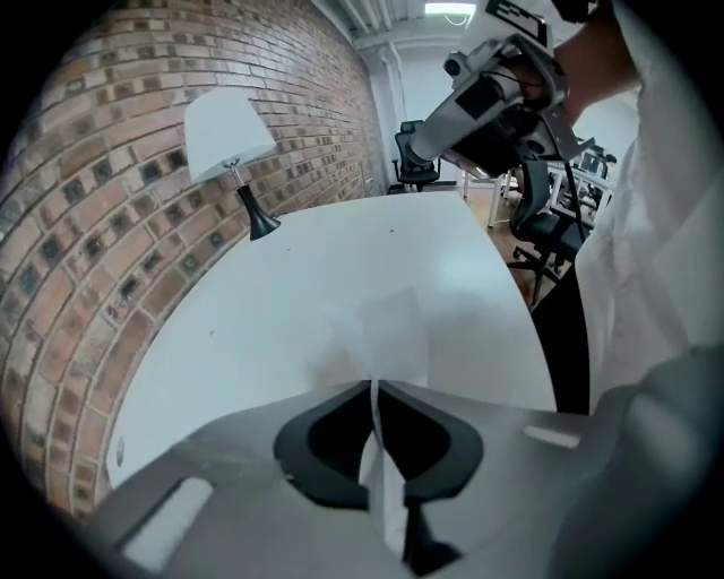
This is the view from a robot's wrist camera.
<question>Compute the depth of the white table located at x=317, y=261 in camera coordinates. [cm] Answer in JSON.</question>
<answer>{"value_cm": 24.1}</answer>
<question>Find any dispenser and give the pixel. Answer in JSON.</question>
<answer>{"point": null}</answer>
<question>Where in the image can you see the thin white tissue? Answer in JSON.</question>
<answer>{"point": [385, 334]}</answer>
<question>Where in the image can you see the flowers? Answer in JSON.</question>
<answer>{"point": null}</answer>
